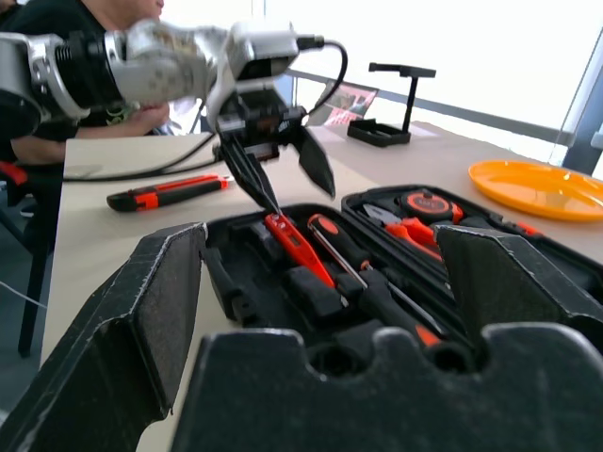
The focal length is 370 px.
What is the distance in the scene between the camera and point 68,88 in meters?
0.308

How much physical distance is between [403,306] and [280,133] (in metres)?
0.186

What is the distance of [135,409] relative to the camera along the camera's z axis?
6.3cm

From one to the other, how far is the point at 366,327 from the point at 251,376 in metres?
0.197

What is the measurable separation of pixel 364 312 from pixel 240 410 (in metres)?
0.223

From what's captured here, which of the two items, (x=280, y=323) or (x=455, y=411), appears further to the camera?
(x=280, y=323)

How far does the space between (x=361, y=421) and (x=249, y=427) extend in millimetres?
12

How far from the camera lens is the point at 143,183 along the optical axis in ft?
1.557

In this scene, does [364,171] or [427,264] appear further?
[364,171]

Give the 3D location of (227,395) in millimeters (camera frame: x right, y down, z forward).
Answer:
(-8, 20, 43)

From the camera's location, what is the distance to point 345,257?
31.1cm

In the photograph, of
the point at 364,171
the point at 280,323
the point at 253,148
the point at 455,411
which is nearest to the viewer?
the point at 455,411

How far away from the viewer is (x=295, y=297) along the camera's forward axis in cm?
27.1

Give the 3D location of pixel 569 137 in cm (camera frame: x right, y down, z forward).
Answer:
(61.0, -19.0, 82.5)

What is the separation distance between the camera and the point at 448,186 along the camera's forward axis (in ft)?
1.766

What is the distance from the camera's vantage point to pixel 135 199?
394mm

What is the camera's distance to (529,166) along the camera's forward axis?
23.22 inches
